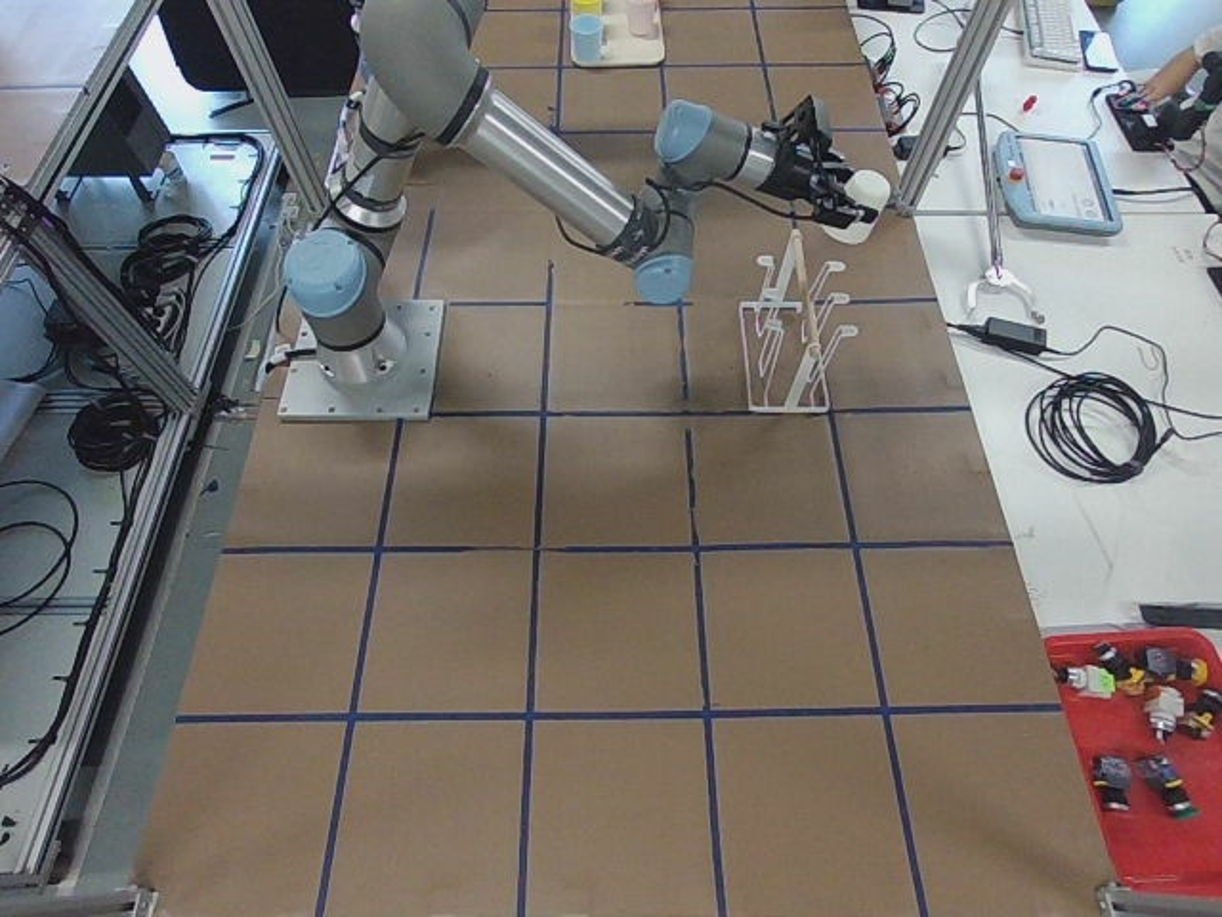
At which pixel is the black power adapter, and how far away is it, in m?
(1012, 333), 1.330 m
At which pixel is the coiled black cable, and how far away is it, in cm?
(1054, 426), 123.9 cm
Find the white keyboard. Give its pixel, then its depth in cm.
(1053, 39), 176.6 cm
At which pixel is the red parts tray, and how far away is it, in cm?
(1144, 703), 100.1 cm
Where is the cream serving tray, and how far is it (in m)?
(623, 46), 1.685 m
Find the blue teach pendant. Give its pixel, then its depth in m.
(1039, 180), 1.517 m
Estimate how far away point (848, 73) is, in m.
1.632
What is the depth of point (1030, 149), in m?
1.573
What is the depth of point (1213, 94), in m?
1.474
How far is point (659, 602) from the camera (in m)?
1.021
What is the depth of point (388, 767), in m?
0.914
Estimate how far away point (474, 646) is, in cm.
99.0
